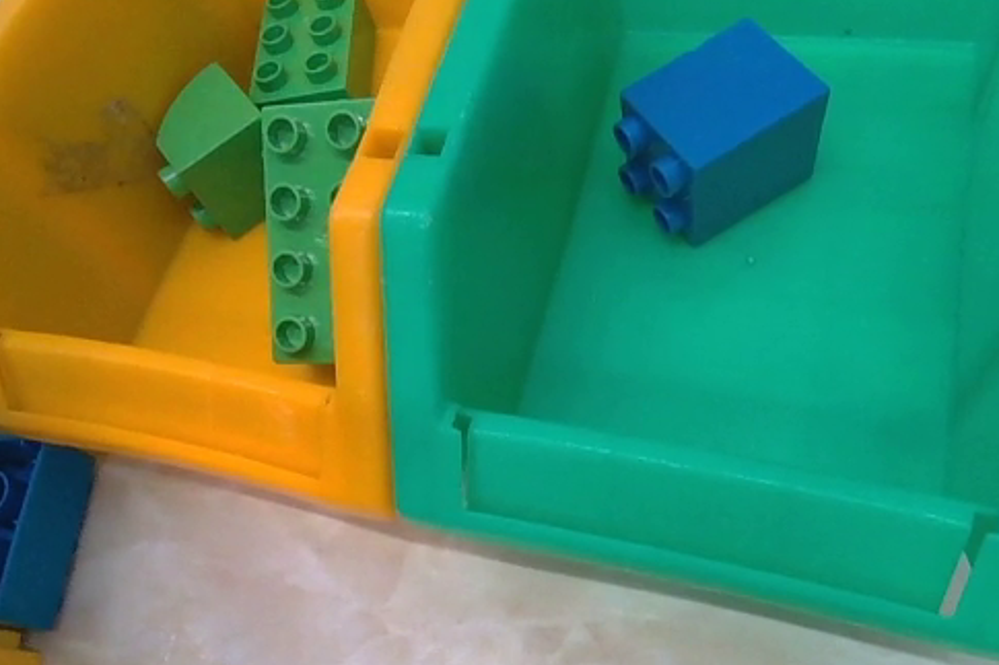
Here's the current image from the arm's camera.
If the small green lego at (316,36) were picked up and set down at the green container at (866,408), it would have traveled across the image to the right.
Carrying the green container at (866,408) to the green brick at (207,141) means a horizontal move to the left in the frame.
In this picture, the small green lego at (316,36) is positioned, with respect to the blue lego at (719,130), to the left.
Sliding the green brick at (207,141) over to the green container at (866,408) would move it in the image in this vertical direction: down.
